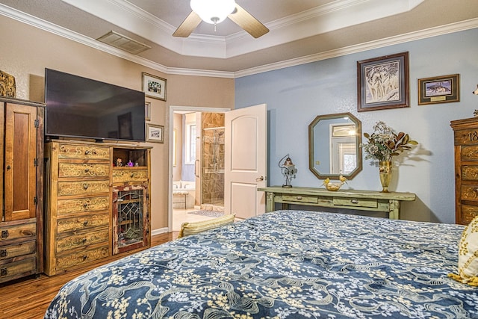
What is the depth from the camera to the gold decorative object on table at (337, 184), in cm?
349.4
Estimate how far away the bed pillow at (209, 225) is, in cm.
163.7
